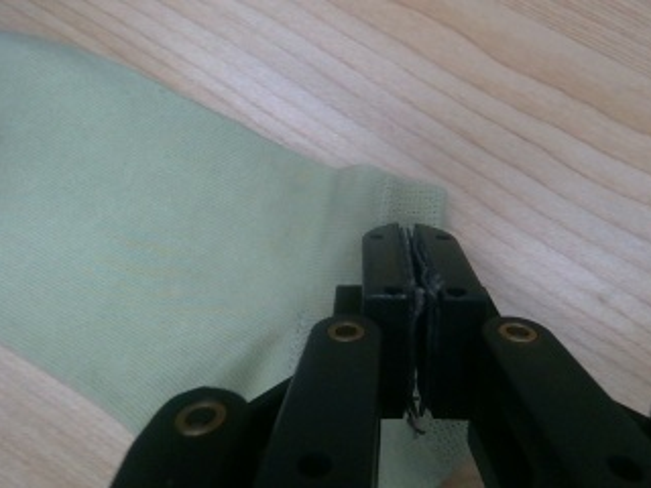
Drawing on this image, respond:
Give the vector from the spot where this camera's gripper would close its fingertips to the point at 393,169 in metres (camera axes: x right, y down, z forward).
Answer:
(0.001, -0.030, 0.013)

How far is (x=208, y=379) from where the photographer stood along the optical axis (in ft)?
0.314

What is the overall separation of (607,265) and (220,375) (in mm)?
105

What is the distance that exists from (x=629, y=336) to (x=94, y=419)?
0.139 m

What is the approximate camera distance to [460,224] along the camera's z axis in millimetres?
120

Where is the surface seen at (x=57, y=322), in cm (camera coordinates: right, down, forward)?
(-6.7, 2.0, 11.6)

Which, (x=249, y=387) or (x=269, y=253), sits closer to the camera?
(x=249, y=387)

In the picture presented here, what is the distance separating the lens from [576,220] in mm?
119

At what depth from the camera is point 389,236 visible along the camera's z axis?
0.097m

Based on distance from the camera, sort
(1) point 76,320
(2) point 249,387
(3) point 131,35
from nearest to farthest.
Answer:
(2) point 249,387
(1) point 76,320
(3) point 131,35

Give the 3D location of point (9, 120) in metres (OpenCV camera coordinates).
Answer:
(-0.087, -0.034, 0.129)

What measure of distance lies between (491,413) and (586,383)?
18 millimetres

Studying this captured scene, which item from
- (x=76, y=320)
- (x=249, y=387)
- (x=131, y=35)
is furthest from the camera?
(x=131, y=35)

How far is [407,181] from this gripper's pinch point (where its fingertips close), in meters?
0.029

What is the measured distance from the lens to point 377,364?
6.4 cm

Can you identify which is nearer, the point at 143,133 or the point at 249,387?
the point at 249,387

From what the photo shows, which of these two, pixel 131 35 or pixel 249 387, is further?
pixel 131 35

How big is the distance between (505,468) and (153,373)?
0.278 ft

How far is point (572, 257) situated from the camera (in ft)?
0.384

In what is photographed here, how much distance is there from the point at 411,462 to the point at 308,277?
0.049 metres

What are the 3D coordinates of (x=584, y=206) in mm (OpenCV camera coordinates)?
(74, -11, 120)

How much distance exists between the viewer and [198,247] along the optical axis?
0.120 metres

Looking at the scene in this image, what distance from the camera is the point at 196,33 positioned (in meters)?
0.136

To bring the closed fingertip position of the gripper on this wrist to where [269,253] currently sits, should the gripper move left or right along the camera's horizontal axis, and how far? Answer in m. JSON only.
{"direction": "left", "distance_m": 0.033}

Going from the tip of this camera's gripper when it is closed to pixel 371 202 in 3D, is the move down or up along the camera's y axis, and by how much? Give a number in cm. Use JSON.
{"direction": "up", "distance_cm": 2.0}

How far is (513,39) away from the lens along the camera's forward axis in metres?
0.133

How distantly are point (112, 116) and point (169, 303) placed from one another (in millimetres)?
57
